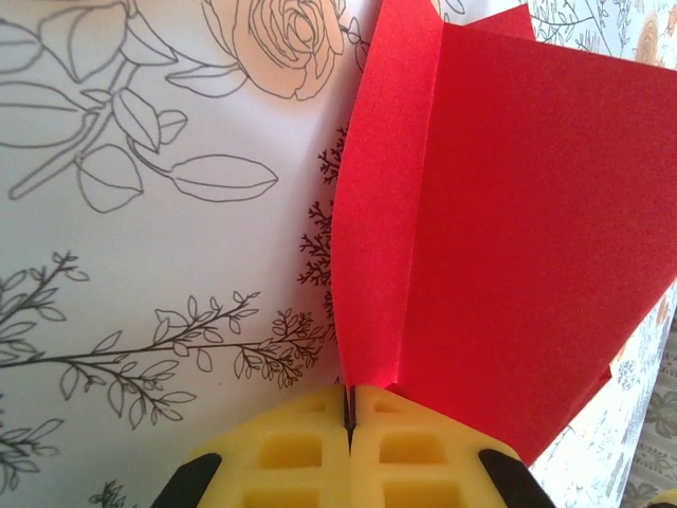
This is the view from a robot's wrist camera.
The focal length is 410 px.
The spot at (536, 96) and the paper at (509, 233) are 3.0 centimeters apart.
From the lens, the paper at (509, 233) is about 9.4 centimeters away.
The camera sees the spot at (488, 95) at a depth of 9.3 centimeters.
The extra depth of the spot at (536, 96) over the spot at (109, 258) is 2.5 centimeters.
The spot at (420, 183) appears at a camera distance of 10.1 centimeters.
As the crow flies, the spot at (534, 372) to the spot at (575, 291) is 2.1 centimeters.
The range from the camera to the spot at (426, 59) is 9.6 centimeters.
Relative to the camera, the spot at (575, 291) sits at a depth of 9.0 centimeters.
